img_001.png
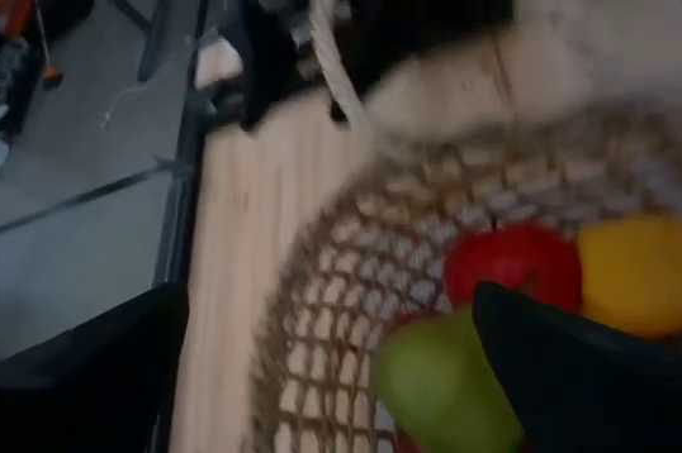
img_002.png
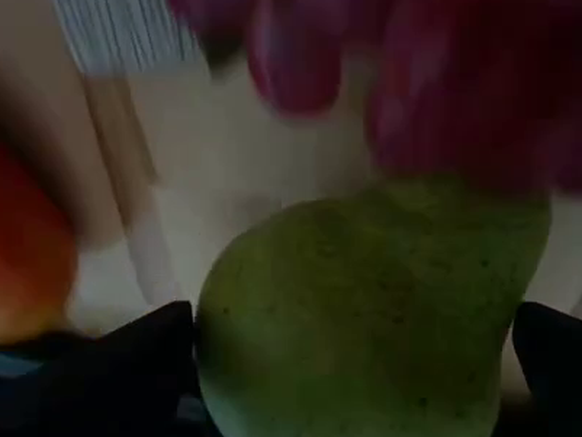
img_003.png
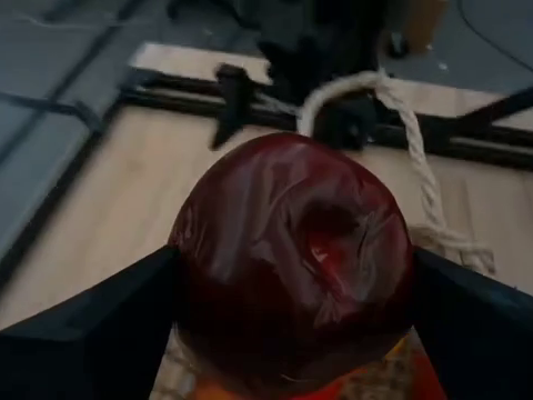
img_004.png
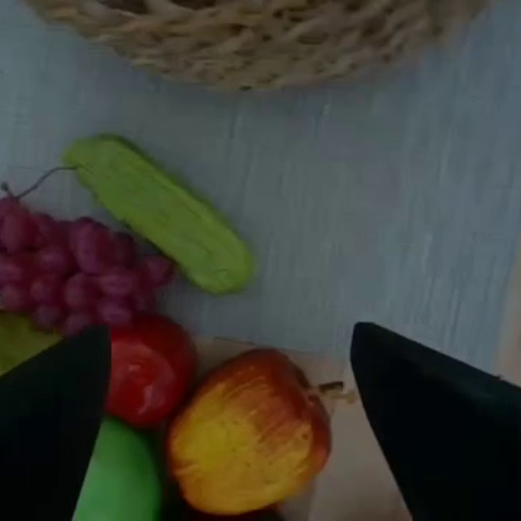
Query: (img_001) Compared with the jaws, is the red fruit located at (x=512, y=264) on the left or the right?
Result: right
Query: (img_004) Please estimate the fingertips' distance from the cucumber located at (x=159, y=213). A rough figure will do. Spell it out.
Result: fifteen centimetres
